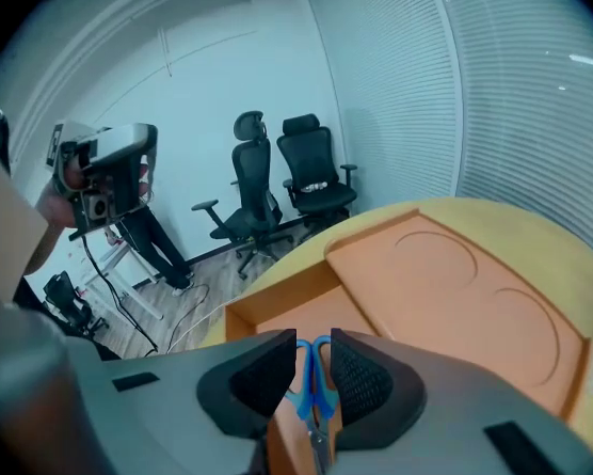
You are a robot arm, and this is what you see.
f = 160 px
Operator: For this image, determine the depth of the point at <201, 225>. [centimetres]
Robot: roughly 174.6 centimetres
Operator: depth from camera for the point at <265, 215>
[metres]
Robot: roughly 1.239 metres
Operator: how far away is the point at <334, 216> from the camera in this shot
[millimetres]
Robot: roughly 1679 millimetres
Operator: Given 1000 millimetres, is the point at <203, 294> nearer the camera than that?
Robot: no
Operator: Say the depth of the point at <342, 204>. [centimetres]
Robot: roughly 125.4 centimetres
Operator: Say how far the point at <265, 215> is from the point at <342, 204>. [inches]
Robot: roughly 24.4 inches
